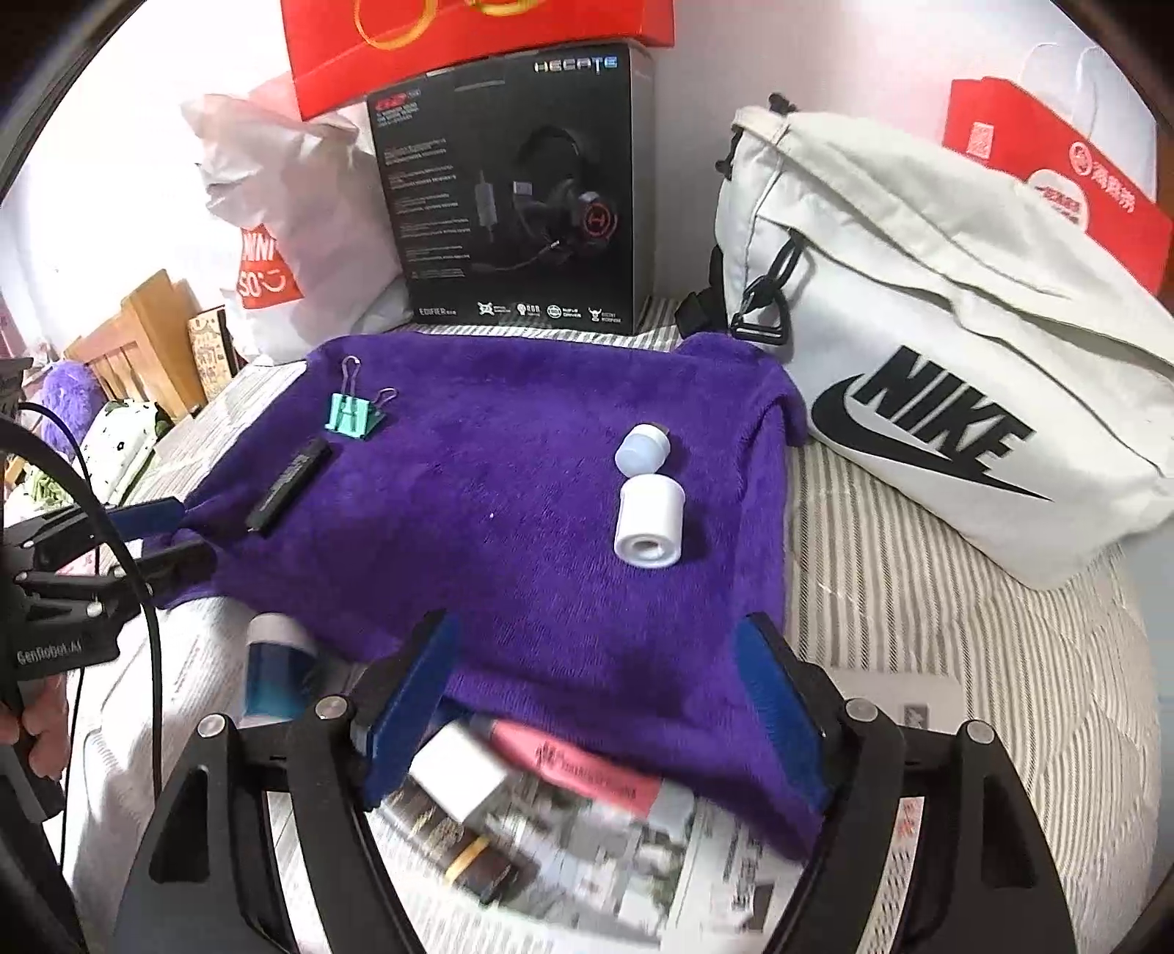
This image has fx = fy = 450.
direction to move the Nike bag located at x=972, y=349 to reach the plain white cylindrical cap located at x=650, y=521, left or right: left
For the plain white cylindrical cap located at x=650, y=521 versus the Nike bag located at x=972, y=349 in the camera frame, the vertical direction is down.
